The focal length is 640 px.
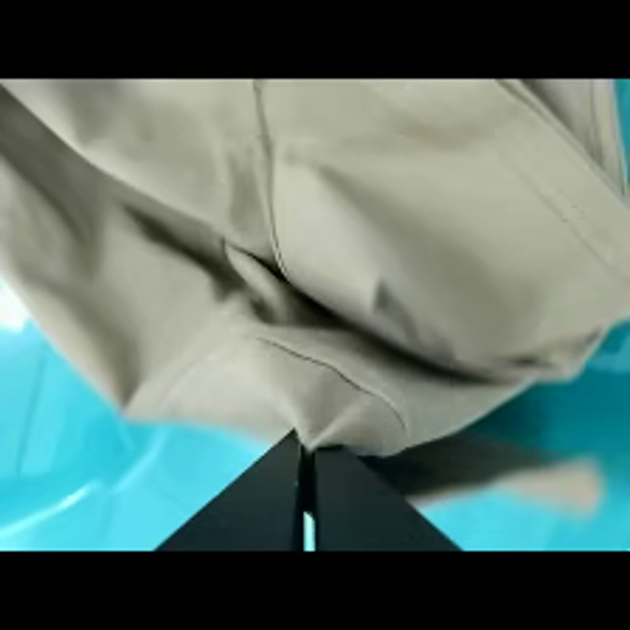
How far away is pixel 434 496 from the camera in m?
0.173

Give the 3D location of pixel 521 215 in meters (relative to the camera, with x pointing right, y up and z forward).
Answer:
(0.060, 0.033, 0.155)

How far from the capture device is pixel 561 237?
0.155 m

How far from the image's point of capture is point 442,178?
0.516ft

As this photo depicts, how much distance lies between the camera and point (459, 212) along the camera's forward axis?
0.516 ft

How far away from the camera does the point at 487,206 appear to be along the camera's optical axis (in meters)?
0.156

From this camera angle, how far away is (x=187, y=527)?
0.110 metres

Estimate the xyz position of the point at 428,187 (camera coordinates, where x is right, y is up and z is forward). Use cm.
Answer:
(3.8, 4.0, 15.8)

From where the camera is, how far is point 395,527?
11.3 cm

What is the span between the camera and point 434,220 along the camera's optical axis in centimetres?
15.9

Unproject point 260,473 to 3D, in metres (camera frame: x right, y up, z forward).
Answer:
(-0.003, -0.026, 0.135)

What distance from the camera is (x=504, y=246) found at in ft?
0.514
